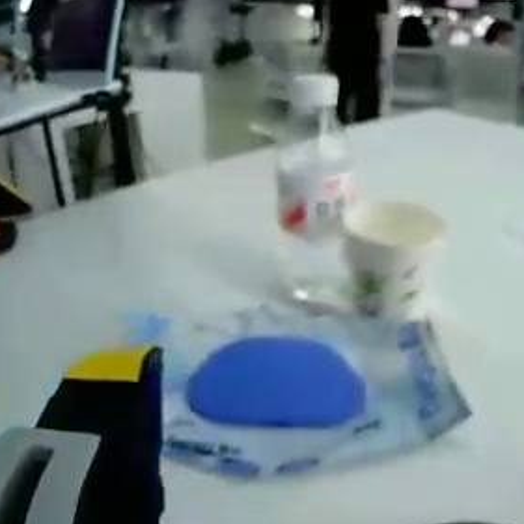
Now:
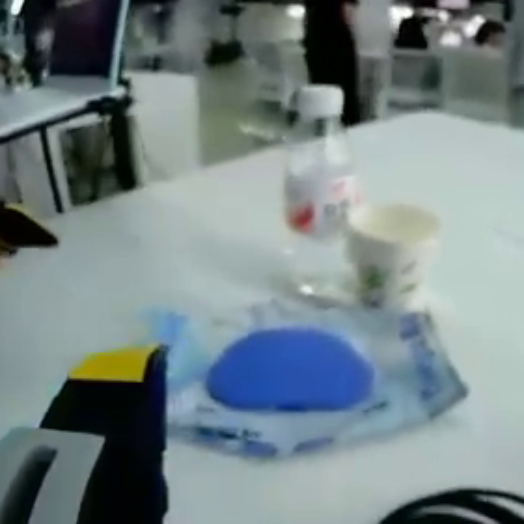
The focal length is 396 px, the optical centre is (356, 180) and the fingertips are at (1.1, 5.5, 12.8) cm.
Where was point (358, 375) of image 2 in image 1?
[352, 389]
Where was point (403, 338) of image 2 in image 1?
[402, 348]
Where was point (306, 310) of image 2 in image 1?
[298, 317]
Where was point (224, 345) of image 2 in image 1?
[207, 353]
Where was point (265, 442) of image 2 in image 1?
[246, 461]
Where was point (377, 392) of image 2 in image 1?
[370, 409]
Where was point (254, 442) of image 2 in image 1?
[233, 460]
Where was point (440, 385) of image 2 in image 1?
[440, 404]
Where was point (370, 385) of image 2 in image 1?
[363, 401]
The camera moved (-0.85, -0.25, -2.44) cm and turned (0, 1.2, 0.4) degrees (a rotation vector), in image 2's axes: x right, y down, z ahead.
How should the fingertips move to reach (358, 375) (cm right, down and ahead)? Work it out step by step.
Same point in image 1: (352, 389)
Lens distortion: too large to triangulate
Depth by eye ≈ 24.2 cm
Right of the camera ≈ 0.2 cm
Down from the camera ≈ 13.1 cm
From the fingertips = (right, down, depth) − fingertips = (0.2, 13.1, 24.2) − (1.1, 5.5, 12.8) = (-0.9, 7.6, 11.4) cm
Between the fingers? no
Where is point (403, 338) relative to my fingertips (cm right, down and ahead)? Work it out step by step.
Same point in image 1: (402, 348)
Lens distortion: too large to triangulate
Depth by eye ≈ 27.3 cm
Right of the camera ≈ 3.5 cm
Down from the camera ≈ 11.6 cm
From the fingertips = (right, down, depth) − fingertips = (3.5, 11.6, 27.3) − (1.1, 5.5, 12.8) = (2.4, 6.1, 14.5) cm
Between the fingers? no
